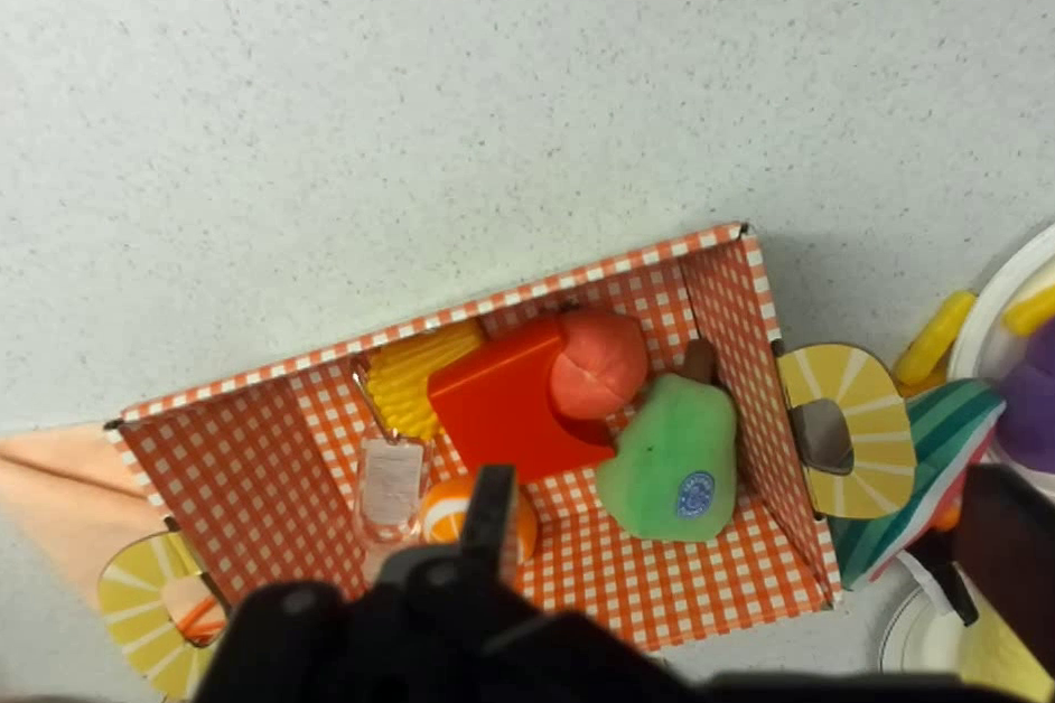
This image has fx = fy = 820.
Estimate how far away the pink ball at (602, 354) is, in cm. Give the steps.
Real span: about 5.2 cm
Edge pixels: (589, 421), (612, 311)
Apparent span = sqrt((612 - 589)^2 + (421 - 311)^2) = 112 px
Distance = focal length * real span / apparent span = 820 * 5.2 / 112 = 38.1 cm
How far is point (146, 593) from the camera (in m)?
0.350
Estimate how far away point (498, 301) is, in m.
0.308
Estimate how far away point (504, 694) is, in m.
0.094
